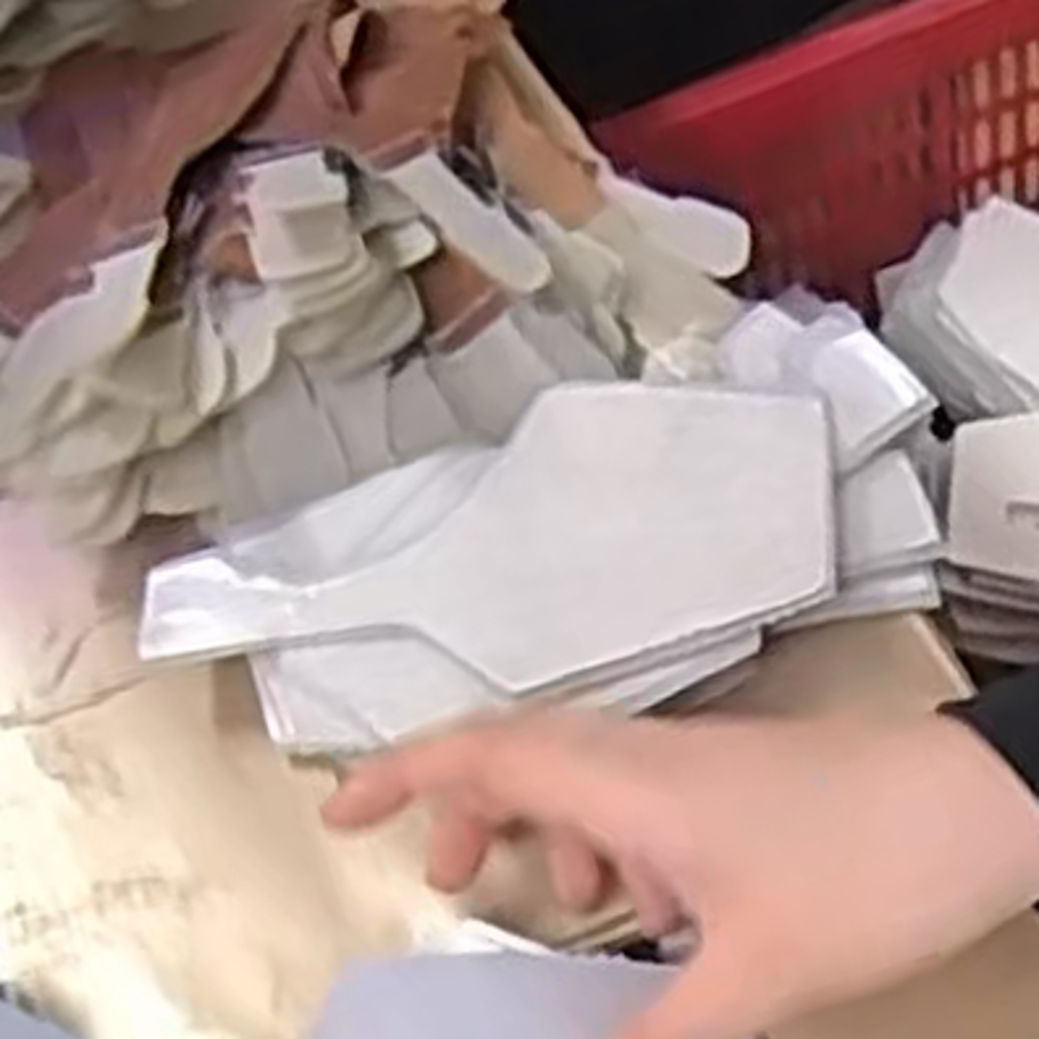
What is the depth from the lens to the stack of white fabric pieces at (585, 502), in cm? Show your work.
Edge pixels: (143, 660), (917, 381)
Actual size across the view ~ 21.6 cm
Apparent size = sqrt((917 - 143)**2 + (660 - 381)**2) = 823 px
Focal length ~ 1950 px
Depth = focal length * actual size / apparent size = 1950 * 21.6 / 823 = 51.2 cm
